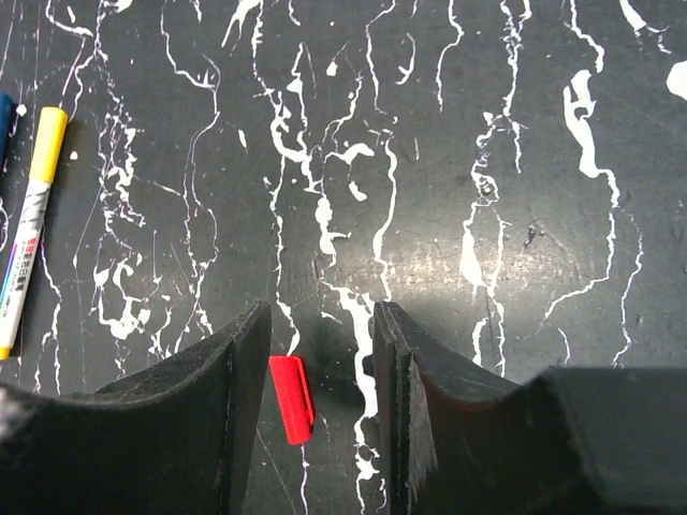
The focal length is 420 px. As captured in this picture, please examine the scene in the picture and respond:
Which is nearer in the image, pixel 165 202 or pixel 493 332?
pixel 493 332

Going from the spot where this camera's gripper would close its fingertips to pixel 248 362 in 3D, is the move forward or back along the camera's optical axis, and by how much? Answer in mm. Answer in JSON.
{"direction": "back", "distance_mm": 40}

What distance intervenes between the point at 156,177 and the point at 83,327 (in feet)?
0.30

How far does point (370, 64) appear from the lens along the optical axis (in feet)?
0.71

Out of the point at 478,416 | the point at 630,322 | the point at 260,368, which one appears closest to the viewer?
the point at 478,416

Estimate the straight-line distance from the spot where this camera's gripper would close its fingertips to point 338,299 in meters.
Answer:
0.06

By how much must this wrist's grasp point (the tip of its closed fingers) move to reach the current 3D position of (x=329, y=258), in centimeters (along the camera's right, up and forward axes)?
(0.1, 1.8, 6.0)

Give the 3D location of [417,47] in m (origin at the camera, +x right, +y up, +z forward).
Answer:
(0.037, 0.109, 0.214)

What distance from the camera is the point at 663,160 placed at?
0.622 feet

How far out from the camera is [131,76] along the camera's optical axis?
0.24 meters

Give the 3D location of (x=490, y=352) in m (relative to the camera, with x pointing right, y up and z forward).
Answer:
(0.067, -0.042, 0.193)

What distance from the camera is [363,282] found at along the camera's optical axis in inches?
8.09

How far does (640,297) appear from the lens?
185 millimetres

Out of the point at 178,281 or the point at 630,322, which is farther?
the point at 178,281

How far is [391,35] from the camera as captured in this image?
0.22 m

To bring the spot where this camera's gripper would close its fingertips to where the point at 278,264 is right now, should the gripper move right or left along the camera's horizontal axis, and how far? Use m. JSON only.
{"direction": "left", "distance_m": 0.025}

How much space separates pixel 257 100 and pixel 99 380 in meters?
0.17

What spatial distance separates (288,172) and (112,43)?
0.448 ft

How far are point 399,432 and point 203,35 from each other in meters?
0.23

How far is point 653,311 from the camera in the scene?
0.602 ft

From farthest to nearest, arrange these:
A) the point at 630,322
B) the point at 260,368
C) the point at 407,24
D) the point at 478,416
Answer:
the point at 407,24, the point at 630,322, the point at 260,368, the point at 478,416

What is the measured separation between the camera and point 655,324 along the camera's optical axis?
183mm

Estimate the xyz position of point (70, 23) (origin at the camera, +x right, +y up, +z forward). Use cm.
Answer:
(-16.4, 14.3, 25.0)

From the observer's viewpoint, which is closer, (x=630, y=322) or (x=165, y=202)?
(x=630, y=322)

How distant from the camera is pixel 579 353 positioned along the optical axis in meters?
0.19

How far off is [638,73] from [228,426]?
0.753ft

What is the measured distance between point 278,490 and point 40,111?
25.2 cm
